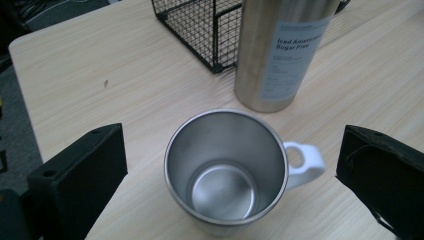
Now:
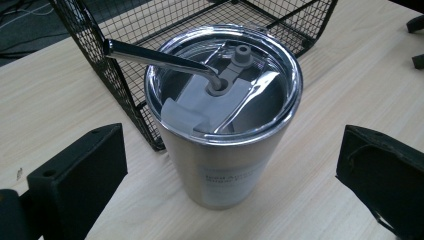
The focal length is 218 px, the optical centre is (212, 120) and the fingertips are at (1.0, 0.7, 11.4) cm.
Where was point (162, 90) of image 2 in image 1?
out of view
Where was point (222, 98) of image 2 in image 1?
out of view
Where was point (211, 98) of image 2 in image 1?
out of view
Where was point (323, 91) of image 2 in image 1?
[352, 41]
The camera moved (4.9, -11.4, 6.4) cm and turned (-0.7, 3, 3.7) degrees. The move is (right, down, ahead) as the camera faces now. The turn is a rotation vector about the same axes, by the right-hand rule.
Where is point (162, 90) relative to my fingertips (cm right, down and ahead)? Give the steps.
In image 1: out of view, so can't triangulate
Estimated depth ~ 12.1 cm
Right of the camera = (x - centre x) * depth / focal length = (162 - 212) * 12.1 / 218 = -2.8 cm
Down from the camera = (y - centre y) * depth / focal length = (90 - 120) * 12.1 / 218 = -1.7 cm
Offset = (right, down, depth) - fingertips = (-2.8, -1.7, 12.1) - (1.0, 0.7, 11.4) = (-3.8, -2.4, 0.7) cm
Between the fingers? no
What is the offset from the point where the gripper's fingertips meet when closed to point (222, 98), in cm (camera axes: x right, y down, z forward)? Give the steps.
In image 1: out of view, so can't triangulate
Estimated depth ~ 11.9 cm
Right of the camera = (x - centre x) * depth / focal length = (222 - 212) * 11.9 / 218 = 0.5 cm
Down from the camera = (y - centre y) * depth / focal length = (98 - 120) * 11.9 / 218 = -1.2 cm
Offset = (right, down, depth) - fingertips = (0.5, -1.2, 11.9) - (1.0, 0.7, 11.4) = (-0.5, -1.9, 0.5) cm
Between the fingers? maybe
